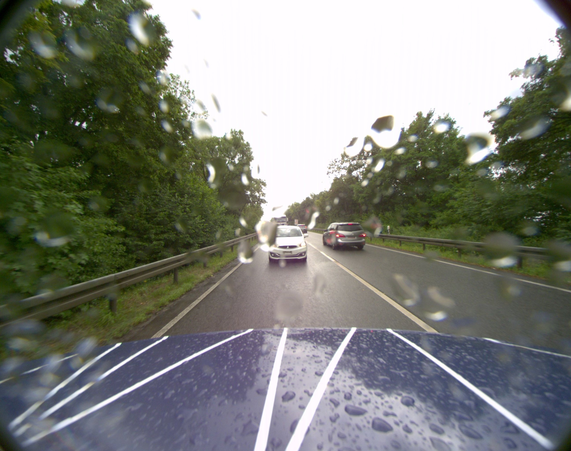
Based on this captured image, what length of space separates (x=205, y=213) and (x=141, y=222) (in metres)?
2.98

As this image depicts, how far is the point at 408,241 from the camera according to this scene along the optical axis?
11.0m

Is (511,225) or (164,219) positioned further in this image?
(511,225)

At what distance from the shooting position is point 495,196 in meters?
9.12

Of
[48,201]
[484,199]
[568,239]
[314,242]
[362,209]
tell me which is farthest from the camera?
[362,209]

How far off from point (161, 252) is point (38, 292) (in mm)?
4464

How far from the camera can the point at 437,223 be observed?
13802 millimetres

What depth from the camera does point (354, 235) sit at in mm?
9602

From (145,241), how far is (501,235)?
14639mm

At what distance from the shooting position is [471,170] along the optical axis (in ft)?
47.8

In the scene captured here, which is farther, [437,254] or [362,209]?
[362,209]

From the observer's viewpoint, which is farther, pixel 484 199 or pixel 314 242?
pixel 314 242

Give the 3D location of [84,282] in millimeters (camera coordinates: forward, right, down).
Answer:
(4773, -4823, 1299)

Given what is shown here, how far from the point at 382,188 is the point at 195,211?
15.6 m

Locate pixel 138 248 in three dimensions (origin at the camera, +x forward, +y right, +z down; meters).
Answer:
(6.35, -4.68, 0.66)

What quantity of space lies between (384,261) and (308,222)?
50.9 metres

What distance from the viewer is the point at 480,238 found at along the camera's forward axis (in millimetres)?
9786

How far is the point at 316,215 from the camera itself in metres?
56.2

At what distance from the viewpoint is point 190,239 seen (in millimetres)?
8649

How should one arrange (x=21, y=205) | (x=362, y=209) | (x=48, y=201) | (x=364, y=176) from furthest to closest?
(x=362, y=209) → (x=364, y=176) → (x=48, y=201) → (x=21, y=205)

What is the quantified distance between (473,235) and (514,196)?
2204 mm

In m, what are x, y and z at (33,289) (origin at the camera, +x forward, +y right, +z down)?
(3.10, -3.92, 0.95)

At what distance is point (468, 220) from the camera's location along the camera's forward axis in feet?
34.6
